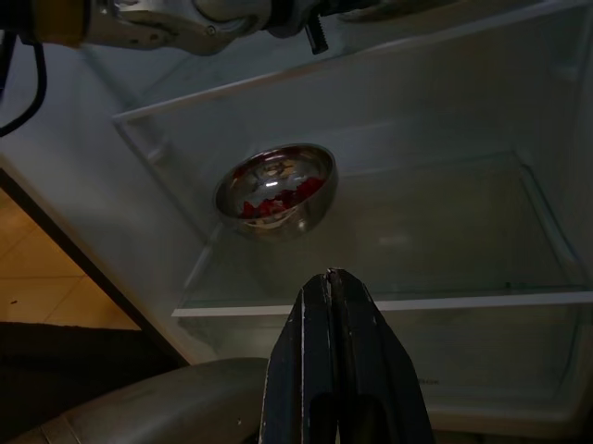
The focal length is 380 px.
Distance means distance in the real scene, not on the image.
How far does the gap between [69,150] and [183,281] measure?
7.51 inches

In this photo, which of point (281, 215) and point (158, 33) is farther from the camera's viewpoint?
point (281, 215)

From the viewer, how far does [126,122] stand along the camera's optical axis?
1.307 feet

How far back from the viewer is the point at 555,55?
1.058 feet

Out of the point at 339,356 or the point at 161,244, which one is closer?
the point at 339,356

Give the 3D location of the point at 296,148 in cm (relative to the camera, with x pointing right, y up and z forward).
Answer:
(0.1, 9.1, 48.3)

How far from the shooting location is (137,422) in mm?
247

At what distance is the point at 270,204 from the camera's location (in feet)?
1.510

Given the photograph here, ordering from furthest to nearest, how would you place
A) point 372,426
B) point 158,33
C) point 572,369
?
1. point 572,369
2. point 158,33
3. point 372,426

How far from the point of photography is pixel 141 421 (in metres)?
0.248

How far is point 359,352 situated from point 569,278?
0.361 metres

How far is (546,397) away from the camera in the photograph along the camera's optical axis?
1.161 ft

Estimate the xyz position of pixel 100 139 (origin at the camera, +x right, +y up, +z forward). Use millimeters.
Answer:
(-194, 79, 369)

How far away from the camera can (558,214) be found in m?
0.370

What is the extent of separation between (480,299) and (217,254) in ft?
1.027

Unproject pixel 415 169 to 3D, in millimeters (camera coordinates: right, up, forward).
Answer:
(167, 67, 512)

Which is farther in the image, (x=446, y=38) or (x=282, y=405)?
(x=446, y=38)

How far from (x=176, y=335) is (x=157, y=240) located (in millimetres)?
109

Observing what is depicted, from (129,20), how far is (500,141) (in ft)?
1.449

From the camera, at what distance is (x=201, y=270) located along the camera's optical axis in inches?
18.28

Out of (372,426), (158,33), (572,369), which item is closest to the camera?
(372,426)

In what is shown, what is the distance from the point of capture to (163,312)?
0.411 m

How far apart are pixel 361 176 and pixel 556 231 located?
247mm
